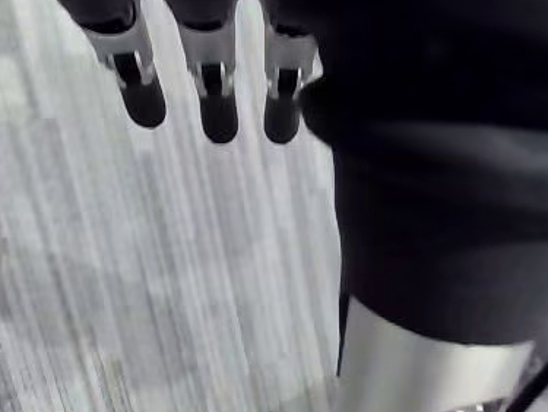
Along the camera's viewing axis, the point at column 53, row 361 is 58 centimetres out.
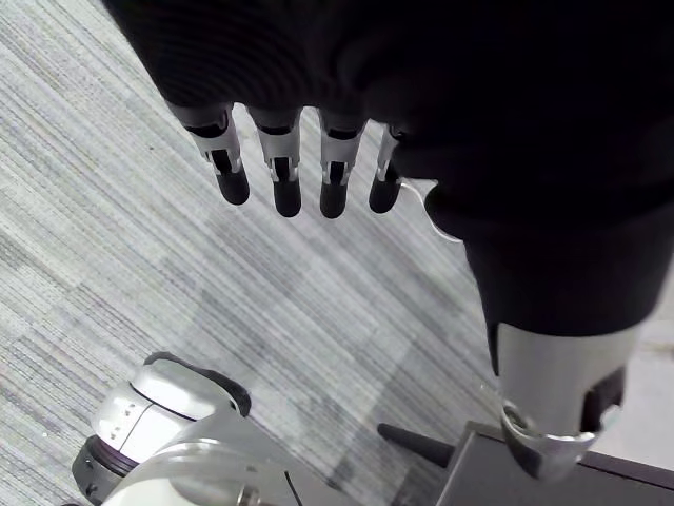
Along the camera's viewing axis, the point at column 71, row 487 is 44 centimetres out.
